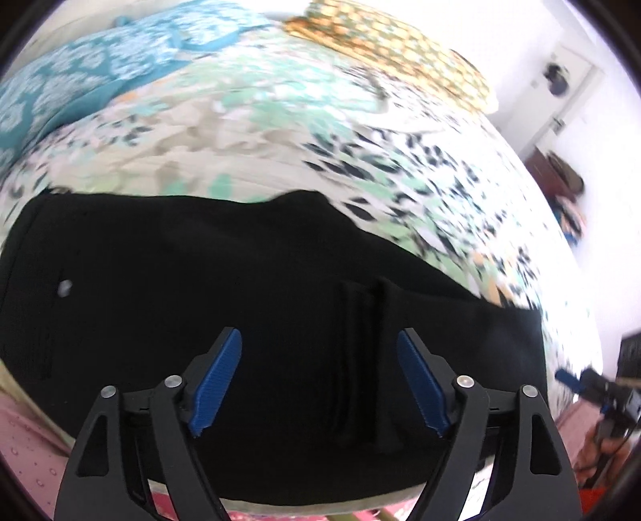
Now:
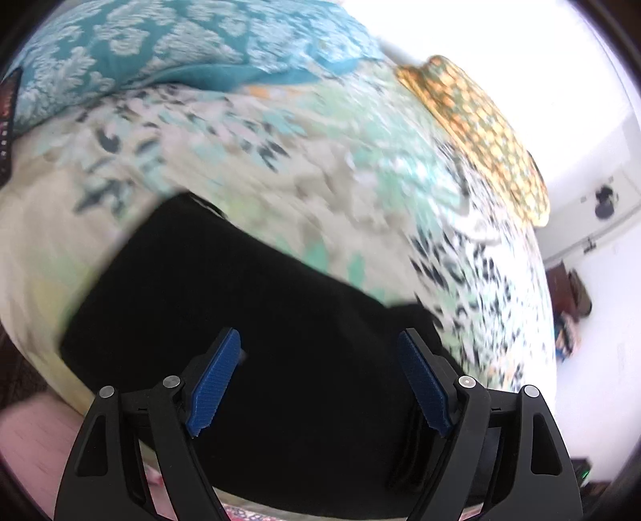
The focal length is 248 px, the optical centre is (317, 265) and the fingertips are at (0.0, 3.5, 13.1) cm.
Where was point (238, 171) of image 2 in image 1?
[103, 161]
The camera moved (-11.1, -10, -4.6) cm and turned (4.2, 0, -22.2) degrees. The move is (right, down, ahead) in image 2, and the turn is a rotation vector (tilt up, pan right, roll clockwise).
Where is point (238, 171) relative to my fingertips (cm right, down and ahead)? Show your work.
In image 1: (103, 161)
Lens distortion: too large to triangulate
Depth ≈ 26.0 cm
Right of the camera ≈ -9.1 cm
Down from the camera ≈ -10.7 cm
Offset = (right, down, depth) − fingertips = (-9.1, -10.7, 26.0) − (0.0, 3.5, 13.1) = (-9.1, -14.2, 12.9) cm
Between the fingers? no
